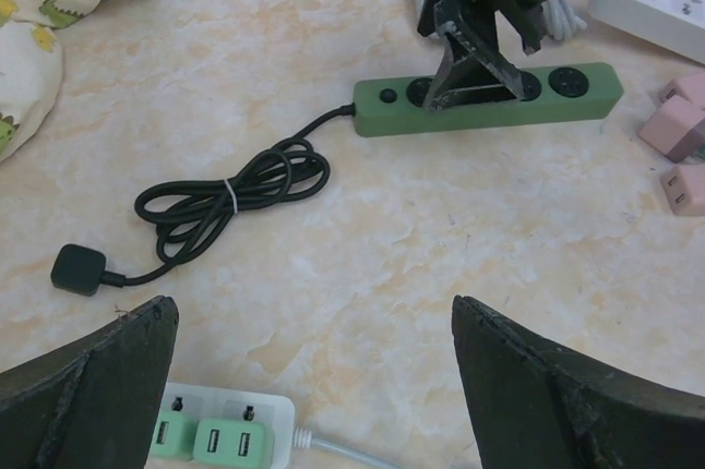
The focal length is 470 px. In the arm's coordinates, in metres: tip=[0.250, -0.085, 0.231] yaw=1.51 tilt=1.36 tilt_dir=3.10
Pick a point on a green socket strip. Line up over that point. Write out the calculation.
Green socket strip: pixel (576, 92)
Going straight down, the gripper lands at: (328, 415)
Offset right in the image ≈ 0.232 m
Offset up in the image ≈ 0.277 m
Image right, in the arm's axes = (cos(yaw), sin(yaw)) = (cos(1.51), sin(1.51)) = (0.061, 0.998)
Image up, in the arm's axes = (-sin(yaw), cos(yaw)) = (-0.998, 0.061)
Move = offset right × image right + offset up × image up = 0.232 × (0.061, 0.998) + 0.277 × (-0.998, 0.061) = (-0.262, 0.248) m
Goal = tip + move = (0.250, -0.085) + (-0.262, 0.248) = (-0.012, 0.163) m
Length of the move = √((-0.262)² + 0.248²) = 0.361 m
Lined up before the move (within 0.02 m)? 0.361 ≥ 0.02, so no
